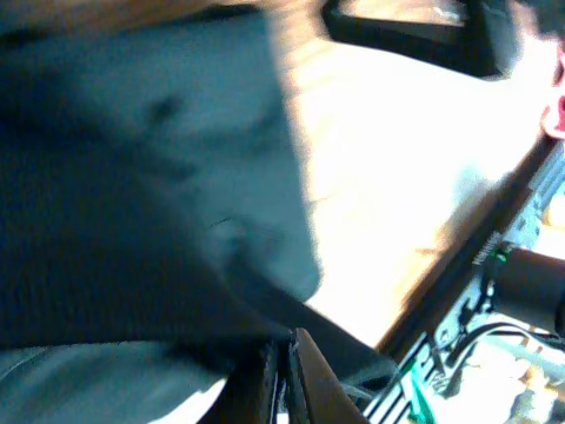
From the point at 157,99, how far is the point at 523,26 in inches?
5.22

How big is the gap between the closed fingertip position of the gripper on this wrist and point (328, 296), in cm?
16.4

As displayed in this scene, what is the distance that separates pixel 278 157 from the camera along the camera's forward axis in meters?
0.21

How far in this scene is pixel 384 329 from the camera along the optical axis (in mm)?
305

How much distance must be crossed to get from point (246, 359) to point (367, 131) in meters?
0.20

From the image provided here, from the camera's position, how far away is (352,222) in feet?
0.84

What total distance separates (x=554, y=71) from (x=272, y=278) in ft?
1.38

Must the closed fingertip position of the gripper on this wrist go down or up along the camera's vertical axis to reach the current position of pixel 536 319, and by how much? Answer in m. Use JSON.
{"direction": "down", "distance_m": 0.054}

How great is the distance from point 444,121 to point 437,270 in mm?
129

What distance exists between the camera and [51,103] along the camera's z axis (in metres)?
0.14

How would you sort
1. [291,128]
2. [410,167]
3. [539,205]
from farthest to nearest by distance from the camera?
[539,205]
[410,167]
[291,128]

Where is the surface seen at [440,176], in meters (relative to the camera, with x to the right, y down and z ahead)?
(0.132, -0.030, 0.317)

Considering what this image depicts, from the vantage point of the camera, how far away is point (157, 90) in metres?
0.16

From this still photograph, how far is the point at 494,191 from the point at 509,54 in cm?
31.4

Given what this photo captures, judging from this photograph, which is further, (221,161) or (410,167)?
(410,167)

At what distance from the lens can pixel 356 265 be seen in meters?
0.27

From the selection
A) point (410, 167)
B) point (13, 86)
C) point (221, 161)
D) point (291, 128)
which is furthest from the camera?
point (410, 167)

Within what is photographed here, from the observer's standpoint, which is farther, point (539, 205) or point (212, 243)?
point (539, 205)

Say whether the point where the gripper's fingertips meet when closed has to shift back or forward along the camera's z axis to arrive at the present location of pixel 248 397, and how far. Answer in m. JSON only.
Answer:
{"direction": "back", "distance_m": 0.033}

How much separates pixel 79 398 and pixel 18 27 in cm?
14.8

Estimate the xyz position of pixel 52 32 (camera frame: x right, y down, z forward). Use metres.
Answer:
(-0.080, -0.062, 0.132)

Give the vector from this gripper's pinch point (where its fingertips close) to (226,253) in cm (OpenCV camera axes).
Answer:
(-2.8, -1.2, 10.3)

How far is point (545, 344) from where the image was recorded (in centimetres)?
31.0

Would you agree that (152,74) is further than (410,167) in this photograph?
No

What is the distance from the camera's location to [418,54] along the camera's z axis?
0.13 meters

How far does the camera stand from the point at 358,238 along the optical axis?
10.36 inches

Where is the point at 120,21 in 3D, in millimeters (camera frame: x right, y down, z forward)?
(-62, -73, 145)
